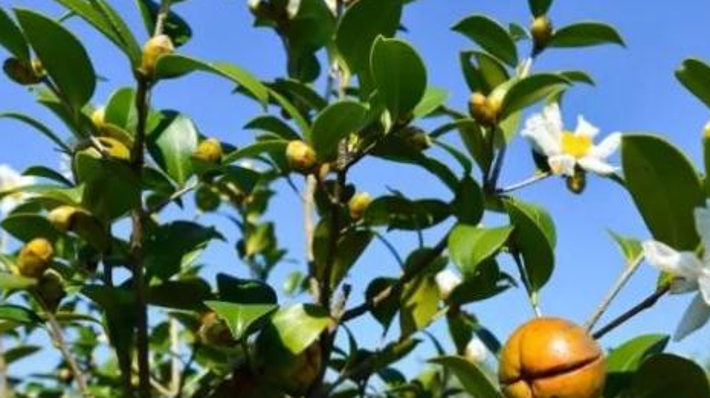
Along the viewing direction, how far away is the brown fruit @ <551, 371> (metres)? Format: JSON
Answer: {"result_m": 0.546}
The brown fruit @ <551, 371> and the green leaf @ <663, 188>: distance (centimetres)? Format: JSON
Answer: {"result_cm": 8.0}
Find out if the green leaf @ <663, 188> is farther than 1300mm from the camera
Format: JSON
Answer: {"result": false}
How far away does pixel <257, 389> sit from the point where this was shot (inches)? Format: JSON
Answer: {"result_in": 26.6}
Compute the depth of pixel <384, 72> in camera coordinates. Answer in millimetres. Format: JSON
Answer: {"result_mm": 623}
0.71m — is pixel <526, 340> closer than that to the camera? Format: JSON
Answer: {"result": true}
